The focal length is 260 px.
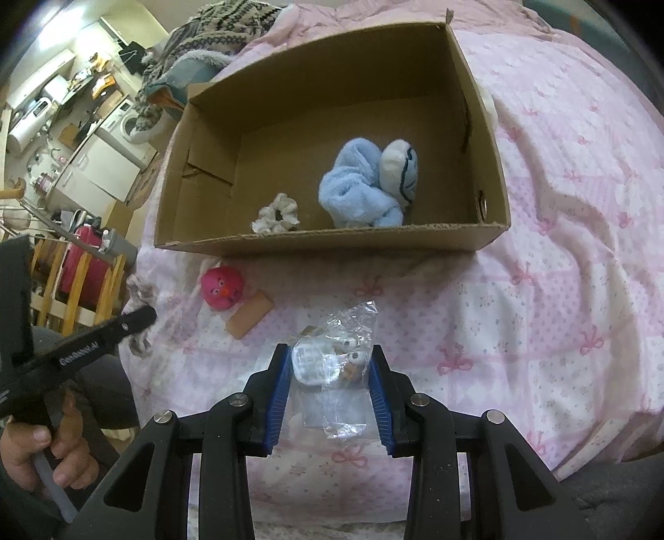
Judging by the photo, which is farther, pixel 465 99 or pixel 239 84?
pixel 239 84

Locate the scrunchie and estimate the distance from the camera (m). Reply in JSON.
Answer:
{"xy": [140, 298], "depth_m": 0.194}

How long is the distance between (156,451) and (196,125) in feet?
1.026

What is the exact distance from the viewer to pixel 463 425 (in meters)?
0.066

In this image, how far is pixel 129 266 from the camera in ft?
4.209

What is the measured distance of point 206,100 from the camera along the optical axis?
0.208 meters

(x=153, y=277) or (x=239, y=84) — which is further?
(x=153, y=277)

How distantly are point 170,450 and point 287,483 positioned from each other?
13.5 cm

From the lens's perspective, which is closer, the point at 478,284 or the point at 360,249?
the point at 478,284

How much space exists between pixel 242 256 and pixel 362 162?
0.164 metres

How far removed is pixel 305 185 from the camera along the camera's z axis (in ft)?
0.831

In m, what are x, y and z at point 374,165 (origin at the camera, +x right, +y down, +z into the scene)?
(0.034, -0.093, 0.175)

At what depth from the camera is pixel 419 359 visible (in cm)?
16.7

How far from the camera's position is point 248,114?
9.82 inches

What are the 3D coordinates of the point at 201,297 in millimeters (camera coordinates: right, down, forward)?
(-149, 11, 269)

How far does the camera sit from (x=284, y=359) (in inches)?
4.08

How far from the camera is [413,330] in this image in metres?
0.178

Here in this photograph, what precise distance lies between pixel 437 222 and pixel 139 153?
306.9 cm
